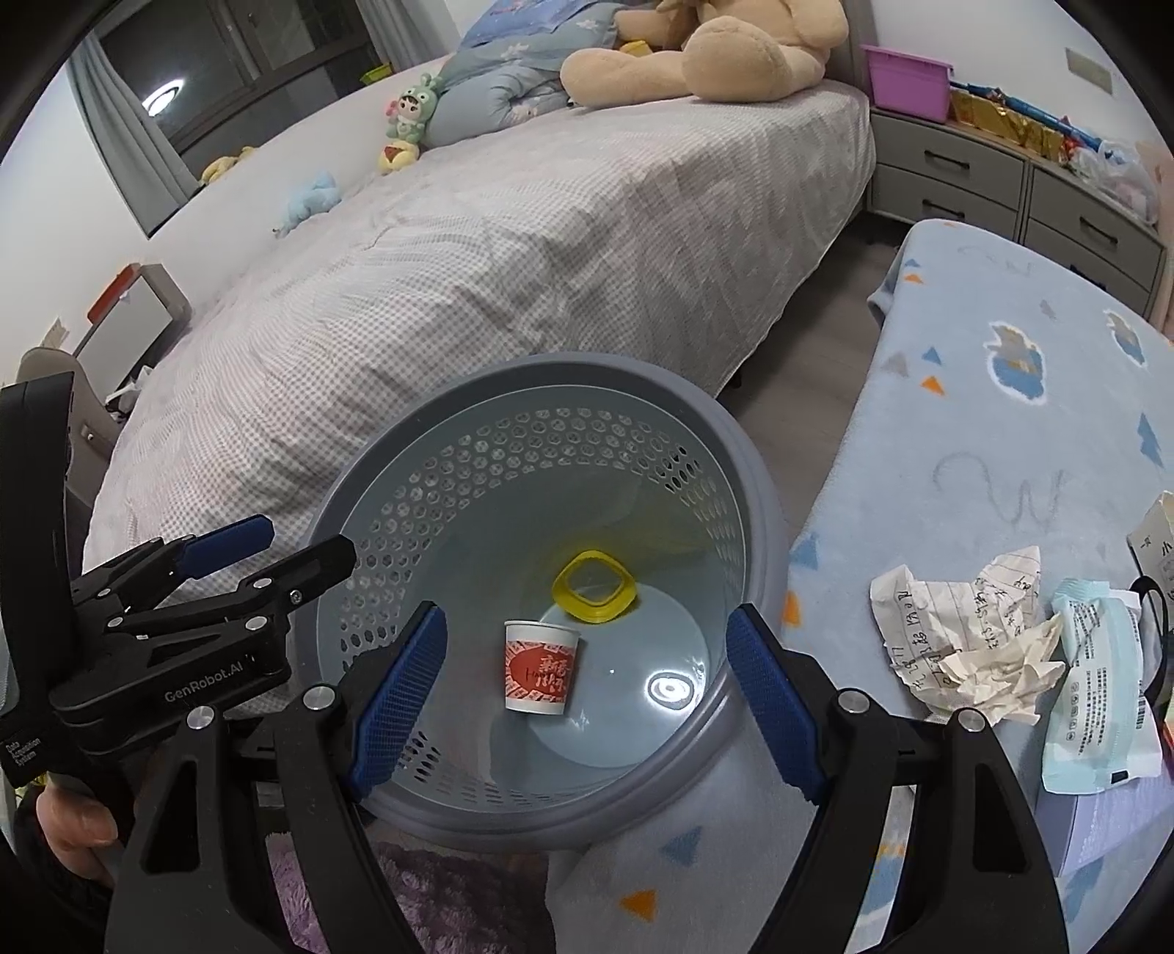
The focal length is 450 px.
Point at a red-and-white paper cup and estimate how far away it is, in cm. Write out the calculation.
Pixel: (540, 650)
Edge pixels: (504, 664), (573, 672)
Size in pixels = sqrt((573 - 504)^2 + (672 - 664)^2) = 69 px
True size ≈ 6.1 cm
Distance from the camera = focal length * true size / size in pixels = 450 * 6.1 / 69 = 39.8 cm
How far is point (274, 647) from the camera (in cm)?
9.6
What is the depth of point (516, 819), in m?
0.126
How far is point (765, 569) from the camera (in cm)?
15.3
